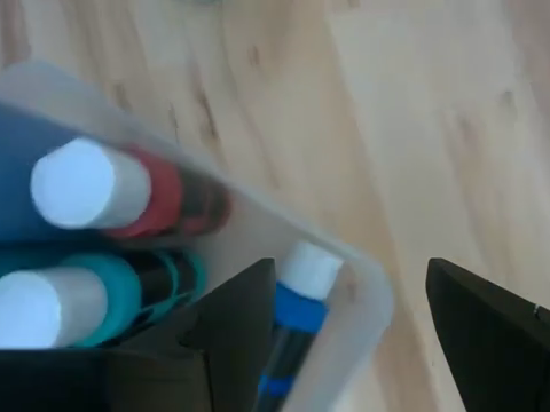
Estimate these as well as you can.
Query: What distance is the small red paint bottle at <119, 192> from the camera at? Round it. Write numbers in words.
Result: eleven centimetres
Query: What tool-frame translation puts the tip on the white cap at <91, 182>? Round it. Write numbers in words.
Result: left: eight centimetres, then up: three centimetres, then forward: one centimetre
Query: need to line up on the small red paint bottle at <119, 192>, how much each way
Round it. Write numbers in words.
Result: left: seven centimetres, then up: two centimetres
